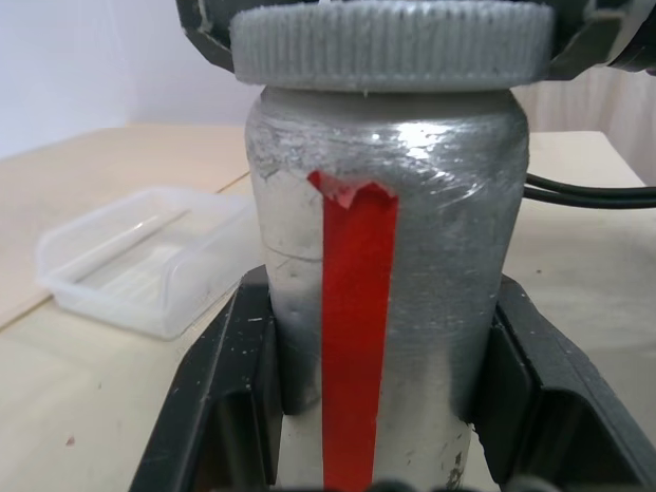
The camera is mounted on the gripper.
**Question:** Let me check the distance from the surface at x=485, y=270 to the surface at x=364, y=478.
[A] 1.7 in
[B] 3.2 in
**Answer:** A

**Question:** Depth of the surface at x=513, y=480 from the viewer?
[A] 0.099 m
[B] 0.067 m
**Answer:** B

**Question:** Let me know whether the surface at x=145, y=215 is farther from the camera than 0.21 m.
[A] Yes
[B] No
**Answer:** A

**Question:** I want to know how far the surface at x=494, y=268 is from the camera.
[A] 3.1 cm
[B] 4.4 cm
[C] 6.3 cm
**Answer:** C

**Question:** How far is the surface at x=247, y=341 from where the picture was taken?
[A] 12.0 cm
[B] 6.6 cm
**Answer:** B

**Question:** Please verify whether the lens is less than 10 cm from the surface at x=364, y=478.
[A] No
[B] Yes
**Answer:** B

